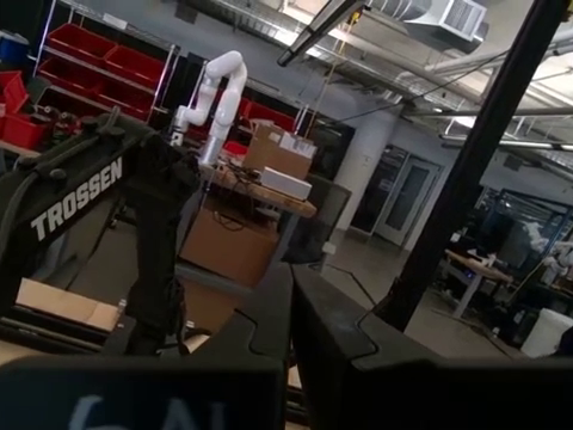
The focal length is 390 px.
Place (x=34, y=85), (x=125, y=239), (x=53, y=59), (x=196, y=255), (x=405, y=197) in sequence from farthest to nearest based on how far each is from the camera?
(x=405, y=197)
(x=53, y=59)
(x=125, y=239)
(x=34, y=85)
(x=196, y=255)

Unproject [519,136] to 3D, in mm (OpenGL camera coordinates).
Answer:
(3156, 1059, -5444)

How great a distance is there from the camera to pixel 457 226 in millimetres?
601

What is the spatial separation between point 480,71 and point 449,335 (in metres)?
3.098

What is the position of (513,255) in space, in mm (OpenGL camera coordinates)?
(3018, -536, -5327)

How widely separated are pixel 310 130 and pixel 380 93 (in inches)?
43.14

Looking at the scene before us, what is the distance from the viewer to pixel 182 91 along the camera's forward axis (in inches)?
174.25

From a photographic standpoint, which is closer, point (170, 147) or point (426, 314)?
point (170, 147)

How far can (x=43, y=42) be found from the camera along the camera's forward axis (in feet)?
12.206

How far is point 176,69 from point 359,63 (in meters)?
2.346

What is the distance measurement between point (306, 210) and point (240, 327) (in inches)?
84.68

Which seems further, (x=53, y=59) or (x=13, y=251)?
(x=53, y=59)

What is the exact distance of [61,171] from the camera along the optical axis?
0.839ft

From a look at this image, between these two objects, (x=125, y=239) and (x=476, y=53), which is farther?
(x=476, y=53)

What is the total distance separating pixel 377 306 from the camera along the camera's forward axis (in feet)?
2.151

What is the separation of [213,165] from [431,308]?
13.394ft

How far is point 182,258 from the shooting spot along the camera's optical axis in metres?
2.241

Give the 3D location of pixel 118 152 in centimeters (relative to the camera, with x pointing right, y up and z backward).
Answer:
(-13.7, 5.1, -30.6)

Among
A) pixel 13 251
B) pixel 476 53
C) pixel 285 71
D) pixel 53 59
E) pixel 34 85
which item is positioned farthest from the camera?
pixel 285 71

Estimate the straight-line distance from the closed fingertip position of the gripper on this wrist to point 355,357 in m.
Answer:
0.050

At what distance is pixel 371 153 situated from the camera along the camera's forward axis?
5538mm

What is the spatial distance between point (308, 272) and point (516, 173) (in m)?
6.620

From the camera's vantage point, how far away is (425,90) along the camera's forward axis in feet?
17.111

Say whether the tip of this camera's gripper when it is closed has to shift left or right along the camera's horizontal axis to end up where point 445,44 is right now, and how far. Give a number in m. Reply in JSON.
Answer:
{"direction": "right", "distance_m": 1.569}

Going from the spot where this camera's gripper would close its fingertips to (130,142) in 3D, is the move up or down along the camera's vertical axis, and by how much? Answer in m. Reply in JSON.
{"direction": "up", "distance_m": 0.082}

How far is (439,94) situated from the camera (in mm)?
5398

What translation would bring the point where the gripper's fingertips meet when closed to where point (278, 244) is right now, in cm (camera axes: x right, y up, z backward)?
(-5.5, -15.9, -225.8)
